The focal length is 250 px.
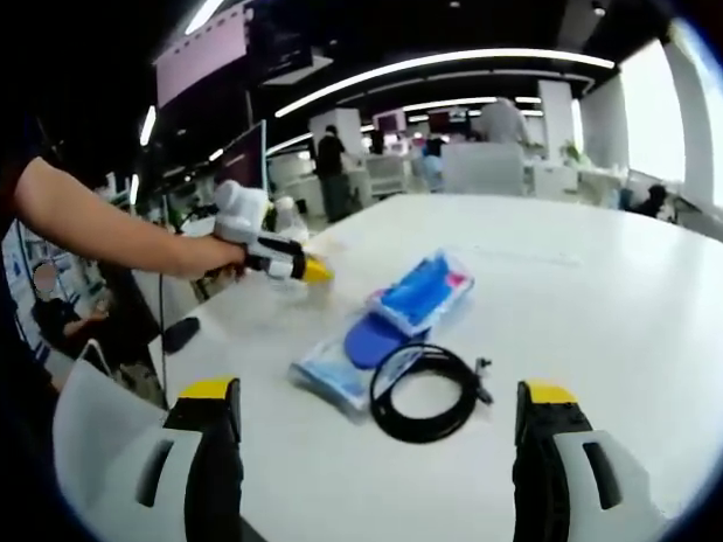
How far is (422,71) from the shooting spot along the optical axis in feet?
12.72

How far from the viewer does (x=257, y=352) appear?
33.1cm

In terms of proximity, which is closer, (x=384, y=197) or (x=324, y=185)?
(x=384, y=197)

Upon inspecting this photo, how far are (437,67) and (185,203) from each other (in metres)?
6.22

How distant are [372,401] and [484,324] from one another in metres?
0.18

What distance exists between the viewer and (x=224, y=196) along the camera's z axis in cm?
26.4

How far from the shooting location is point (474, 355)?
252 millimetres

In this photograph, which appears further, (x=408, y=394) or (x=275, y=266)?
(x=275, y=266)

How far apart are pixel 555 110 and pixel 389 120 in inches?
152.92

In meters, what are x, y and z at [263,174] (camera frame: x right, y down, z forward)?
(-0.263, -0.256, 0.589)

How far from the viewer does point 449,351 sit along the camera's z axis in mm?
246

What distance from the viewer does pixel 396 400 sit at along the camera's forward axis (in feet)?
0.74

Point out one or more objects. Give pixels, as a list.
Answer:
- white tabletop [620,328]
- coiled black cable [428,393]

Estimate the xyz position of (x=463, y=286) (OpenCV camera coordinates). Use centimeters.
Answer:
(14.1, 2.2, 32.4)

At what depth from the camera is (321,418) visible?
8.63 inches

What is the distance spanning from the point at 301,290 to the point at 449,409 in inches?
14.10

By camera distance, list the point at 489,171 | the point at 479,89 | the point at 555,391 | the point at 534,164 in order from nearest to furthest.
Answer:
the point at 555,391 → the point at 489,171 → the point at 534,164 → the point at 479,89

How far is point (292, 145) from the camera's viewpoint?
5.16 metres
